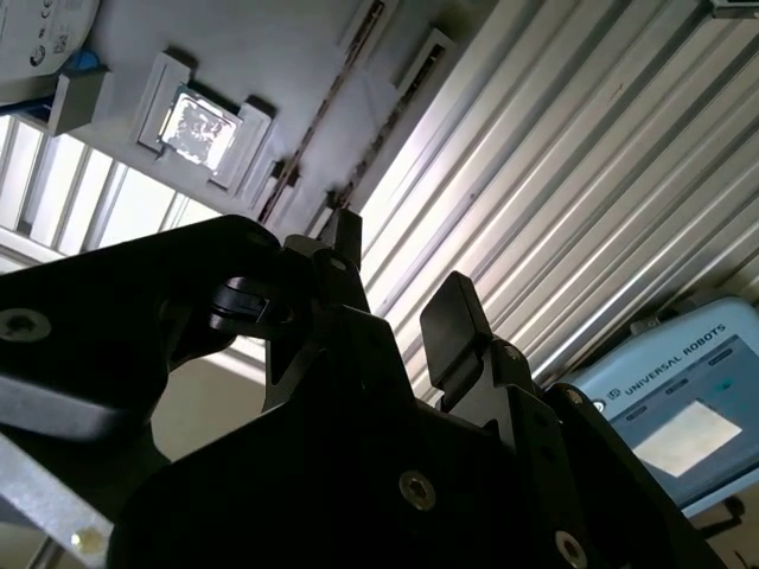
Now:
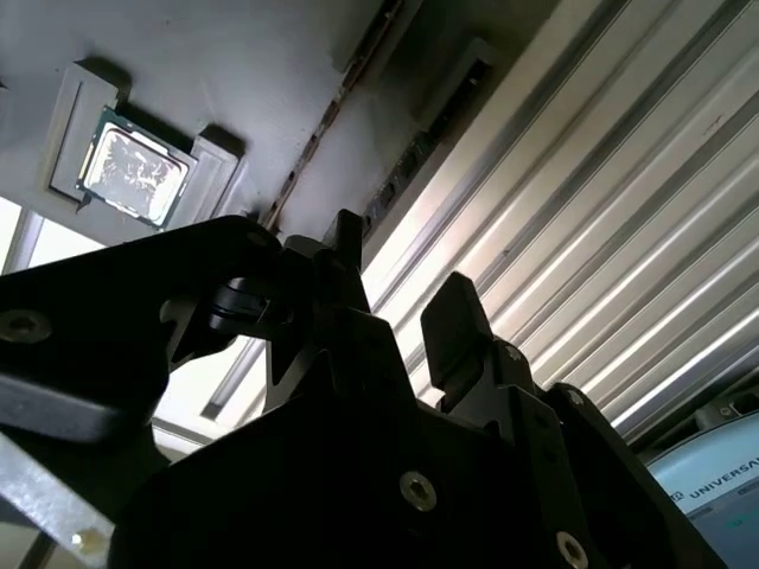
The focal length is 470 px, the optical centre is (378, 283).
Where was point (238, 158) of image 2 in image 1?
[271, 118]
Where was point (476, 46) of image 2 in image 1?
[435, 35]
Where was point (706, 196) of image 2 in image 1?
[619, 146]
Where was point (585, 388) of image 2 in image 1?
[541, 308]
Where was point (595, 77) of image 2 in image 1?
[526, 57]
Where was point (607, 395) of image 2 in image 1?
[560, 316]
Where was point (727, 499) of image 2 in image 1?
[657, 399]
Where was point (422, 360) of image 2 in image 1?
[410, 283]
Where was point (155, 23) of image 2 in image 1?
[216, 24]
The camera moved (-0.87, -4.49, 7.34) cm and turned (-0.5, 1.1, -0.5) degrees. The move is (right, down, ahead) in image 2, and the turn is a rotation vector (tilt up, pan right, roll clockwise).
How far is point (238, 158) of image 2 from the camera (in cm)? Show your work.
Match in image 1: (271, 118)
Lens distortion: small
With the camera's turn undone = (271, 118) rotated by (0.5, -1.1, 0.5) degrees = (263, 112)
Disparity in y = 112 − 158 = -46 px
Pixels from centre = 112 − 283 = -171 px
Depth = (focal length × move down − pixels from centre × move ahead) / disparity = (470 × (-4.49) − (-171) × 7.34) / (-46) = (-2110.3 − (-1255.14)) / (-46) = -855.16 / (-46) = 18.6 cm
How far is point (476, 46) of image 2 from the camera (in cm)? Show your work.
Match in image 1: (435, 35)
Lens distortion: small
With the camera's turn undone = (435, 35) rotated by (0.5, -1.1, 0.5) degrees = (428, 31)
Disparity in x = 428 − 476 = -48 px
Pixels from centre = 428 − 378 = 50 px
Depth = (focal length × move right − pixels from centre × move ahead) / disparity = (470 × (-0.87) − 50 × 7.34) / (-48) = (-408.9 − 367) / (-48) = -775.9 / (-48) = 16.2 cm
